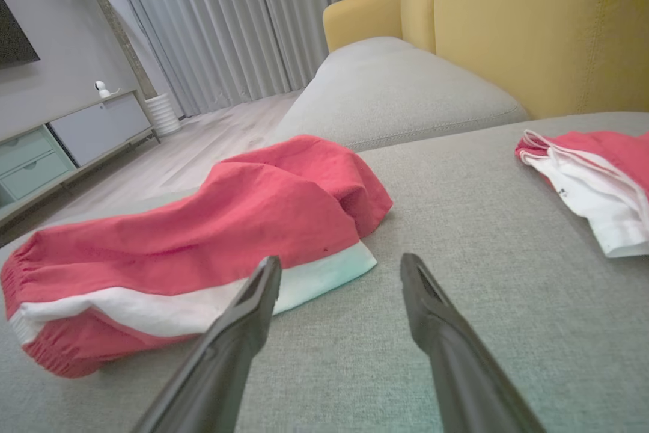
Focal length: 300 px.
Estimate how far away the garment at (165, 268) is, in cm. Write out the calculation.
Physical size ≈ 25.0 cm
Edge pixels: (12, 326), (382, 187)
Size in the image = sqrt((382 - 12)^2 + (326 - 187)^2) = 395 px
Distance from the camera = focal length * physical size / size in the image = 300 * 25.0 / 395 = 19.0 cm
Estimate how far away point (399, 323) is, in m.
0.17
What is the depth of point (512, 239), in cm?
19.7
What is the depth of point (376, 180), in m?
0.23
